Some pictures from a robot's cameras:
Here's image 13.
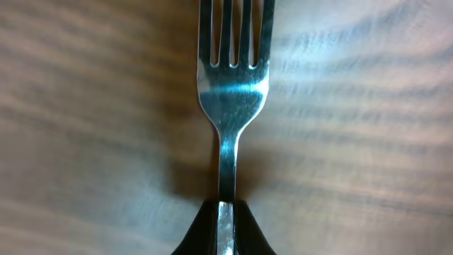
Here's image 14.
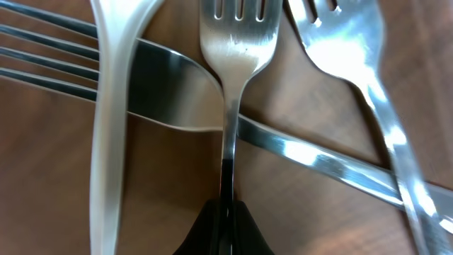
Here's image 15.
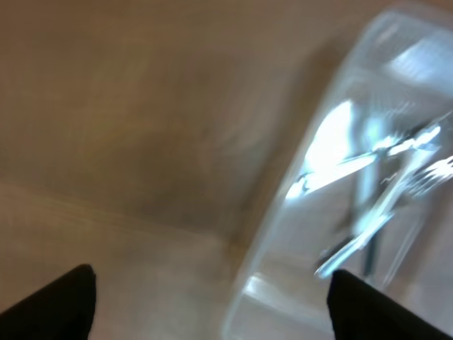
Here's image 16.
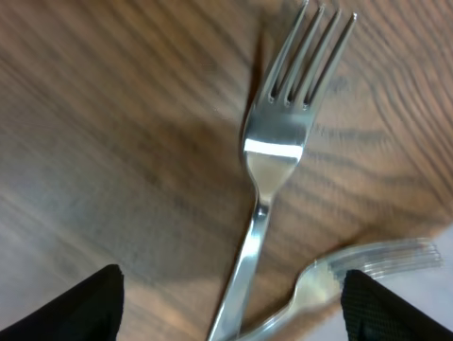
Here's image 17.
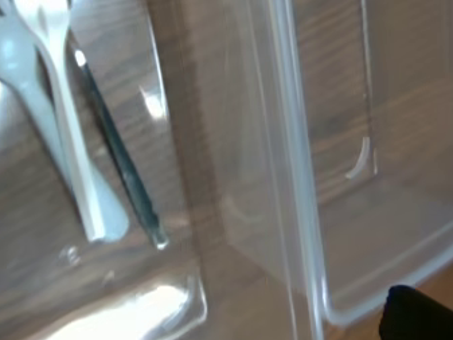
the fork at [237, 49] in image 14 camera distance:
7.4 cm
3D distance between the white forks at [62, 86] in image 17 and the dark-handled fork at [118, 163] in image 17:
5.6 cm
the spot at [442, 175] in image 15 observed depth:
35.5 cm
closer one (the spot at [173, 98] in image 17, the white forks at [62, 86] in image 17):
the white forks at [62, 86] in image 17
